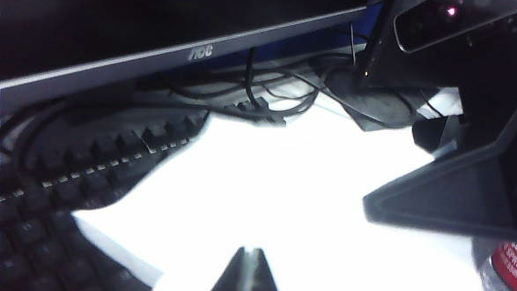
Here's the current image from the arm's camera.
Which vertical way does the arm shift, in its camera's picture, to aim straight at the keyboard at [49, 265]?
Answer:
down
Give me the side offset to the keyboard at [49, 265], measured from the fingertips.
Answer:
5.2 in to the left
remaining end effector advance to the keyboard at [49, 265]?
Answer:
3.6 in
